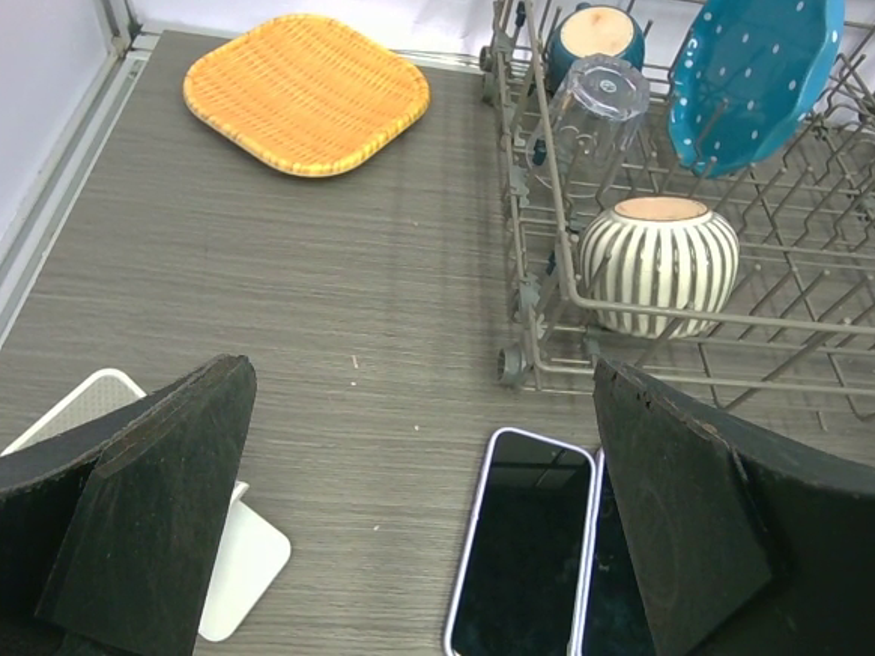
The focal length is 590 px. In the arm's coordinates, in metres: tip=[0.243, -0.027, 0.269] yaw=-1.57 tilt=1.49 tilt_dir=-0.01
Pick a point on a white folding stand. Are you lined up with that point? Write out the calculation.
White folding stand: at (256, 549)
Spot straight below the gripper: (370, 569)
Error right in the picture ≈ -0.068 m
Error up in the picture ≈ 0.008 m
Picture right, in the arm's axes = (cos(yaw), sin(yaw)) = (cos(-1.57), sin(-1.57)) = (0.001, -1.000)
Picture up, in the arm's axes = (-sin(yaw), cos(yaw)) = (1.000, 0.001)
Move = error right * picture right + error up * picture up = -0.068 * (0.001, -1.000) + 0.008 * (1.000, 0.001) = (0.008, 0.068) m
Goal = tip + move = (0.243, -0.027) + (0.008, 0.068) = (0.251, 0.041) m
Distance to move = sqrt(0.008^2 + 0.068^2) = 0.068 m
Lined up (within 0.02 m)? 0.068 >= 0.02, so no
